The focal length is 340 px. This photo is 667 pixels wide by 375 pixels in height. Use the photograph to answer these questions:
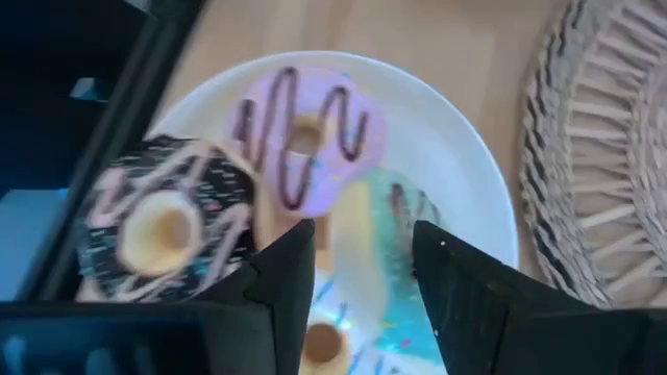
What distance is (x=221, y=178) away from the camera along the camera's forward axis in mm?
128

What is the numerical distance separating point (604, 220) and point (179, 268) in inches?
8.15

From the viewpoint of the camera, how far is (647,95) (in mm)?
192

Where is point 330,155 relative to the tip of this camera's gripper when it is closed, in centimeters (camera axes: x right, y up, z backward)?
(-1.0, 3.3, -4.8)

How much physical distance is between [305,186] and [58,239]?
13.6cm

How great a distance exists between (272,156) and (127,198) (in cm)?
6.1

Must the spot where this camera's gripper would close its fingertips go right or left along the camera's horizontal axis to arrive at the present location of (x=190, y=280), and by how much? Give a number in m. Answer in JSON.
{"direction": "left", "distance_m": 0.060}

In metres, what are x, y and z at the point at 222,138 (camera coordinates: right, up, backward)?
(-0.051, 0.024, -0.162)

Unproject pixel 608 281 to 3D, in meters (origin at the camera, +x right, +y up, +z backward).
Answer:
(0.138, -0.047, -0.166)

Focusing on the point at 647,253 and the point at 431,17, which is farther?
the point at 431,17

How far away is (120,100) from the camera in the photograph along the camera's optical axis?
0.200 metres

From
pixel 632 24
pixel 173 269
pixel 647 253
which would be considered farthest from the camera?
pixel 632 24

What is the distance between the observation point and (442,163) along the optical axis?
0.180 metres

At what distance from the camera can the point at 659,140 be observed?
186 millimetres

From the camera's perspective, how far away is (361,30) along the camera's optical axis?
0.686 ft

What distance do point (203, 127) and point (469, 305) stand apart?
0.515 ft

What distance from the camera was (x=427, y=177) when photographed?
0.584ft

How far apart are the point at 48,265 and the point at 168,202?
4.02 inches

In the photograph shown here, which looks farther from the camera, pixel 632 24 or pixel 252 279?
pixel 632 24

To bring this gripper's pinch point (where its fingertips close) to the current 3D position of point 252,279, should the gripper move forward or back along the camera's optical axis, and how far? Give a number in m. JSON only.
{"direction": "back", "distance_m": 0.040}

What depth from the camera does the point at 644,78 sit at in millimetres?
195

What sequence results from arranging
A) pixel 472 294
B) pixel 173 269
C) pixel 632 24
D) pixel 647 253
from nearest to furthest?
1. pixel 472 294
2. pixel 173 269
3. pixel 647 253
4. pixel 632 24

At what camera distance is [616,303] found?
163mm

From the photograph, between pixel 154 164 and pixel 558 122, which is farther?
pixel 558 122

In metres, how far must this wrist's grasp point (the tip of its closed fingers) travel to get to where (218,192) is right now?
0.057

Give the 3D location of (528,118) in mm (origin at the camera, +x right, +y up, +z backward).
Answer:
(114, 40, -192)

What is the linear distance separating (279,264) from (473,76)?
0.178 m
